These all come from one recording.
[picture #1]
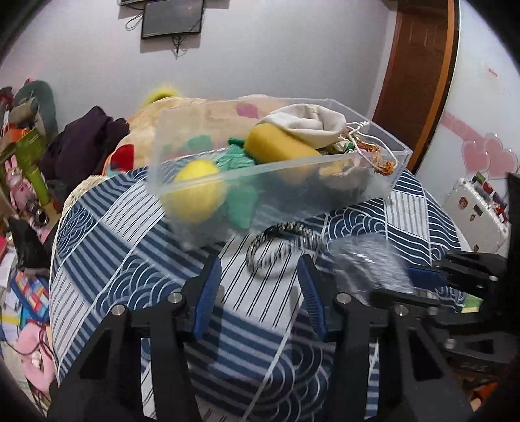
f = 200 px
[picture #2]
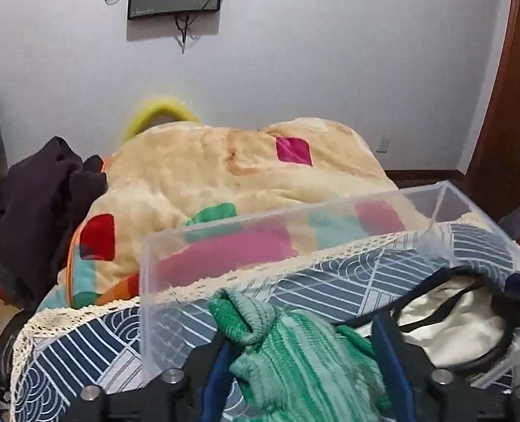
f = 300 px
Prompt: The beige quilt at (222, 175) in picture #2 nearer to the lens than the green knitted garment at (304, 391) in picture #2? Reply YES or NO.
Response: NO

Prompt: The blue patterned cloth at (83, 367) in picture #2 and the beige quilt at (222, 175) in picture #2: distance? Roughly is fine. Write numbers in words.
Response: Four hundred sixty-five millimetres

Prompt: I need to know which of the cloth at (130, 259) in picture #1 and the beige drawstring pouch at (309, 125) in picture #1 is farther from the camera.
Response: The beige drawstring pouch

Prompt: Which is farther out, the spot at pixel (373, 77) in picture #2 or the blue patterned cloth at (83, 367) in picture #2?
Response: The spot at pixel (373, 77) in picture #2

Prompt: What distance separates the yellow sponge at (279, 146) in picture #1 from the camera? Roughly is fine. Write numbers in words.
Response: One hundred sixty-six millimetres

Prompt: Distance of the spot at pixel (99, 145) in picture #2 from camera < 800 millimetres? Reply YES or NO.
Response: NO

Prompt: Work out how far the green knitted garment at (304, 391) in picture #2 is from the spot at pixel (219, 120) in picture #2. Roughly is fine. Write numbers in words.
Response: One thousand four hundred thirty-four millimetres

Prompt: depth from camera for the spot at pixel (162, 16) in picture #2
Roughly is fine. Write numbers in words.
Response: One thousand fifty-two millimetres

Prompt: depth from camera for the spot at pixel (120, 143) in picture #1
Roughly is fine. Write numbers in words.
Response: Four hundred seventy-one millimetres

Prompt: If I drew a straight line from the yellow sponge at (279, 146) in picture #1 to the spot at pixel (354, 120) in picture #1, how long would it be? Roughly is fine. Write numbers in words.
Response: One hundred fifty-four millimetres

